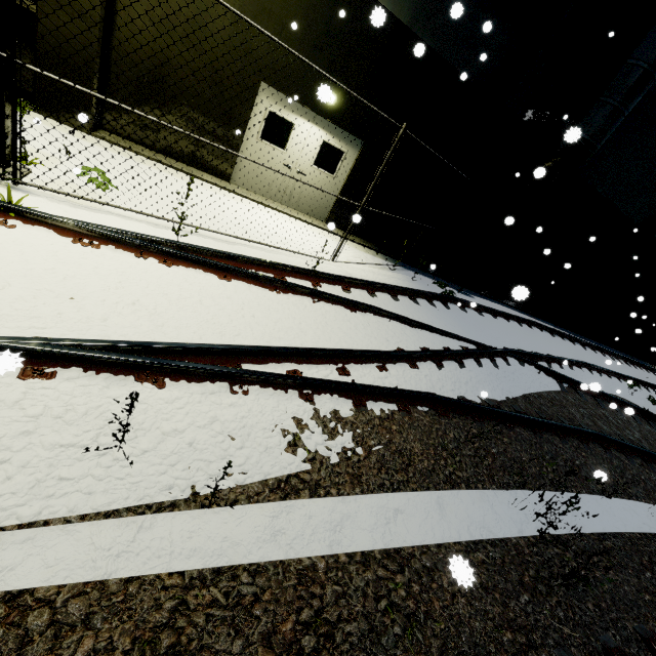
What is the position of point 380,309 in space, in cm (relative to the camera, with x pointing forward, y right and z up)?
(614, 99, 36)

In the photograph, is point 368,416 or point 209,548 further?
point 368,416

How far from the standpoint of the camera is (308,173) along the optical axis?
933 centimetres

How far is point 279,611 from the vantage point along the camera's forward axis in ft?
6.97

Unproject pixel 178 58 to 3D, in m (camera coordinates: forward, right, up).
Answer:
(7.10, -3.23, 5.83)

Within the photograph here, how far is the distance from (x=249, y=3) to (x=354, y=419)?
8628mm

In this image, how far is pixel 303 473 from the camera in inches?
118

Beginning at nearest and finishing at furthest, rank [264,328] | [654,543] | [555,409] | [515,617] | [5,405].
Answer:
[5,405] → [515,617] → [264,328] → [654,543] → [555,409]

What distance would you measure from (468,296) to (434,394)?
24.8 feet

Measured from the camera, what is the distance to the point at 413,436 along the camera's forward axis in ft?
13.3

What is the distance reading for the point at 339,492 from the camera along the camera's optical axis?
3055 mm

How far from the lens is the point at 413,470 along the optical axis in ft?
12.1

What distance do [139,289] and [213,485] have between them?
2.38 metres

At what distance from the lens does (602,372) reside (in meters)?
11.5

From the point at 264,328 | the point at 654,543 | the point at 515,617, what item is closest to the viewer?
the point at 515,617

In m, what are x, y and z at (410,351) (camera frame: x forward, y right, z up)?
(5.19, 1.31, -0.37)

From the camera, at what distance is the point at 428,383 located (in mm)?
5098

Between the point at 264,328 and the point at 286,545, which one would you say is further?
the point at 264,328

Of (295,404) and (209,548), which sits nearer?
(209,548)

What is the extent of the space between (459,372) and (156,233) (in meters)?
5.50

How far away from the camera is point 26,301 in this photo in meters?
2.90

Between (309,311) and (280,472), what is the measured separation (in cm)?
274

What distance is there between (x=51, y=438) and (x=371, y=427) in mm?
2878
